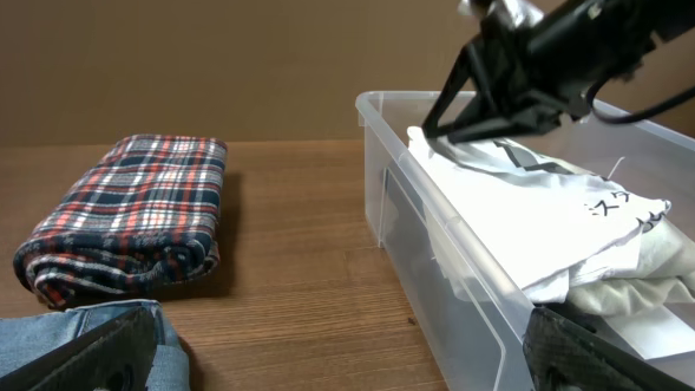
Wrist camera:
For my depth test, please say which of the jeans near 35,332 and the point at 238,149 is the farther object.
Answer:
The point at 238,149.
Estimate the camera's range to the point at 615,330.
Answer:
31.6 centimeters.
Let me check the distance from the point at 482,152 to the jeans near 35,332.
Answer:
34.2 centimeters.
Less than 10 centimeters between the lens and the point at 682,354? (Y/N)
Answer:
N.
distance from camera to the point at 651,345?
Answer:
30.7 centimeters.
